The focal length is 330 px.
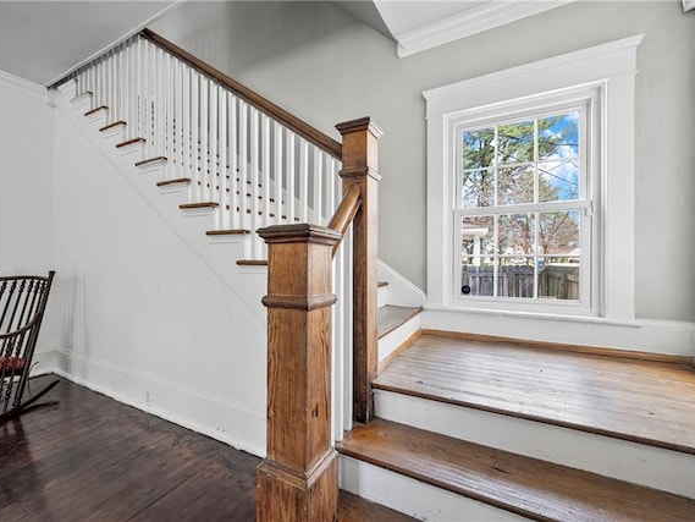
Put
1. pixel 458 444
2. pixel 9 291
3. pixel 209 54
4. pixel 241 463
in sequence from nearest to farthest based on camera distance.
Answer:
pixel 458 444 → pixel 241 463 → pixel 9 291 → pixel 209 54

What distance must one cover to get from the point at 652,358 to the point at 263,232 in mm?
2282

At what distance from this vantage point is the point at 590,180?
7.03ft

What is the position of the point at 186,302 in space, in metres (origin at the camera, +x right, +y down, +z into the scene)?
(-1.02, 0.26, 2.04)

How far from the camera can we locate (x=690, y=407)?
1391mm

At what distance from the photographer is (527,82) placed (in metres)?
2.20

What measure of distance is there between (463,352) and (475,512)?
100 cm

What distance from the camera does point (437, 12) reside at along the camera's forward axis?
2307mm

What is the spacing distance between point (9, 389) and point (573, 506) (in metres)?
2.96

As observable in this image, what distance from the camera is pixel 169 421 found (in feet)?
6.77

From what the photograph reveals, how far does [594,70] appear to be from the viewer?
2048 millimetres

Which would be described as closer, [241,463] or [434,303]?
[241,463]

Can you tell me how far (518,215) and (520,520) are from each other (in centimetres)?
183

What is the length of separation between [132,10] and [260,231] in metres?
2.05

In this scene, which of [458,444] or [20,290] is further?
[20,290]

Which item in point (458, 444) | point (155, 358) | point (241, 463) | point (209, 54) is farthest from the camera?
point (209, 54)

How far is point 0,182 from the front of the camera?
2621 mm

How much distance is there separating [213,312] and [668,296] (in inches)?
103

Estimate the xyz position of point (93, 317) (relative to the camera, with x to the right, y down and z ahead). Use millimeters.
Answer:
(-2064, 456, 2594)

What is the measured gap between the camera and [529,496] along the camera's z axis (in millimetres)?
1097

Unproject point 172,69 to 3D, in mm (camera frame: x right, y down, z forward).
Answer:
(-1180, -1291, 2178)

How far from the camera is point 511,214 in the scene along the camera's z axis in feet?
7.79

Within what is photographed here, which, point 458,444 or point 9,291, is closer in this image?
point 458,444
